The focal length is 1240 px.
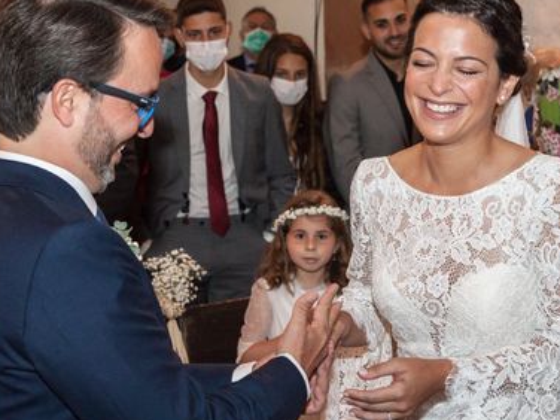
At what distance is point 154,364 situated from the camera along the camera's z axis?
1.96 metres

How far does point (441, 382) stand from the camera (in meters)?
2.39

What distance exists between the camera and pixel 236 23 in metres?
8.80

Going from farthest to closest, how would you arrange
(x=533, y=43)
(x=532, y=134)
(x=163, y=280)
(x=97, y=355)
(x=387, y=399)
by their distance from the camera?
(x=533, y=43), (x=532, y=134), (x=163, y=280), (x=387, y=399), (x=97, y=355)

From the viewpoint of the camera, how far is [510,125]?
15.3 feet

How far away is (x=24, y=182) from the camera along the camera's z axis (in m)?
2.05

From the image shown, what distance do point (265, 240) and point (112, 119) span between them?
144 inches

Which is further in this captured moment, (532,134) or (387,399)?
(532,134)

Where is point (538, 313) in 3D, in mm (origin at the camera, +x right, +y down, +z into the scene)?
(536, 215, 2544)

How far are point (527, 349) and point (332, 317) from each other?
40 cm

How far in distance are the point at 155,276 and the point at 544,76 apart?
72.9 inches

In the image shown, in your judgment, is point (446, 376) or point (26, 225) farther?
point (446, 376)

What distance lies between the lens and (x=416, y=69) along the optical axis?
2.67 meters

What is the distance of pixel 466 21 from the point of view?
2607 millimetres

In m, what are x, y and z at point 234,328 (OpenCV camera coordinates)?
(-0.17, 0.43, 4.53)

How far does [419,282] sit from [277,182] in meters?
3.25

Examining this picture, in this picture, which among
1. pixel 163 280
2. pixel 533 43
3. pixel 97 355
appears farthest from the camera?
pixel 533 43

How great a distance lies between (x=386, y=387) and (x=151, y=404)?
52 cm

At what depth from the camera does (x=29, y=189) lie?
2040 millimetres

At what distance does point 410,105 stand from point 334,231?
1831 millimetres

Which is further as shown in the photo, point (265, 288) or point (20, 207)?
point (265, 288)

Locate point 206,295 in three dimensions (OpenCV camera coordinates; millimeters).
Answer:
(-337, 392, 5658)

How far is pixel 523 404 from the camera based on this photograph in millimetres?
2474
